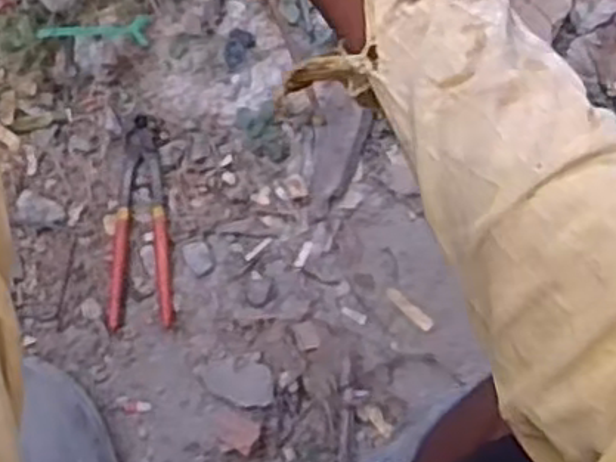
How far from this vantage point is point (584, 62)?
1.045m

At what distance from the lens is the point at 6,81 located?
3.013 ft

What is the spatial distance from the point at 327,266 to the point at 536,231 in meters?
0.620

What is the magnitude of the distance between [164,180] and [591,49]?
503mm

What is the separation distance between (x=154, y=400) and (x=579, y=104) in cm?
64.5

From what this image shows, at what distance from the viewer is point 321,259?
3.146ft

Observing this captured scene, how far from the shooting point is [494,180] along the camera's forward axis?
351 millimetres

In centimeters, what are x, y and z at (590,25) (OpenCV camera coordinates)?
(32.0, -23.3, 104.2)

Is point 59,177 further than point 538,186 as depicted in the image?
Yes

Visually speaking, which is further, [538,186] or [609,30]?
[609,30]

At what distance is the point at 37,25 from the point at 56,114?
0.091m

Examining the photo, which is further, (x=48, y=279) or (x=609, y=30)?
(x=609, y=30)

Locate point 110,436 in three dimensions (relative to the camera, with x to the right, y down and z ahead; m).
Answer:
(-0.191, 0.198, 0.889)

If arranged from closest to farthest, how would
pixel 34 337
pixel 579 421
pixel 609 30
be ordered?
pixel 579 421
pixel 34 337
pixel 609 30

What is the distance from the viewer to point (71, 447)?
32.04 inches

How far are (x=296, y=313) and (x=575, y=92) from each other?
607 millimetres

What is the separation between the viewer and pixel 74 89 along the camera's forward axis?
948 mm

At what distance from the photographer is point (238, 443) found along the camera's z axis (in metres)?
0.892

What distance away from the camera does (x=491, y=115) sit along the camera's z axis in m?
0.351

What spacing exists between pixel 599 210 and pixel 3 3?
75.2 cm

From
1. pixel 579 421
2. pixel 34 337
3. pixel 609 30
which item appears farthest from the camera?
pixel 609 30

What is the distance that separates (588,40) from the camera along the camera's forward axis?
1.042 m

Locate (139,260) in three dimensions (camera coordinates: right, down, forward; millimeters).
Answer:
(-170, 30, 927)
